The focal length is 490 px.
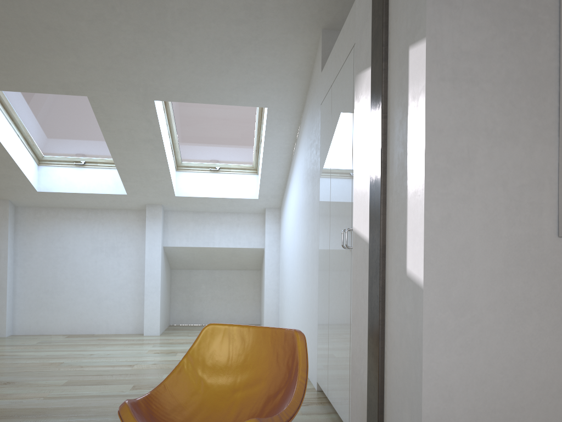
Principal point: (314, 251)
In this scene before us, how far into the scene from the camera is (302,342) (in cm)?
210

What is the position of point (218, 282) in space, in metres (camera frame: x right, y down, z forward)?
(-1.48, 0.47, 7.51)

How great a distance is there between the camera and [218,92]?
4475 millimetres

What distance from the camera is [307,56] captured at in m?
4.11

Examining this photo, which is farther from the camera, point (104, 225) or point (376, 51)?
point (104, 225)

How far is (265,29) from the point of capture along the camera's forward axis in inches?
151

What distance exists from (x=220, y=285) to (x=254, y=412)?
18.3ft

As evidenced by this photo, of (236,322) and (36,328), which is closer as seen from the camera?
(36,328)

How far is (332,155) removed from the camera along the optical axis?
335 cm

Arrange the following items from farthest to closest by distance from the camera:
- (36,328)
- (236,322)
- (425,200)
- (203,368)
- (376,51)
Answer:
(236,322), (36,328), (203,368), (376,51), (425,200)

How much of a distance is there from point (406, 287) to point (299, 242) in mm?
3490

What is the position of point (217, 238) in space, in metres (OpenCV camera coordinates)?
(-1.34, -0.18, 6.69)

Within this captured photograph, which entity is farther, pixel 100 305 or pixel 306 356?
pixel 100 305

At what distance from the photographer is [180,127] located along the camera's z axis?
5.55 m

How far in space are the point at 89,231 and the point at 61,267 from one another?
0.59 metres

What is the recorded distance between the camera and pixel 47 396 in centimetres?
355

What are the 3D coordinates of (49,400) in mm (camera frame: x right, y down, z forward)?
(-1891, 1059, 3469)

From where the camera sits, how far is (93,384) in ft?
12.8

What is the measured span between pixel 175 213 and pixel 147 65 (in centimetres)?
274

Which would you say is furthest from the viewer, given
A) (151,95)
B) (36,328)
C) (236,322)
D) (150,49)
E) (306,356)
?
(236,322)

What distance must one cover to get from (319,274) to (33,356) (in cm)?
327

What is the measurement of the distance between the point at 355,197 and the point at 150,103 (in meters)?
3.26

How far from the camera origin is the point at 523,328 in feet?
4.40
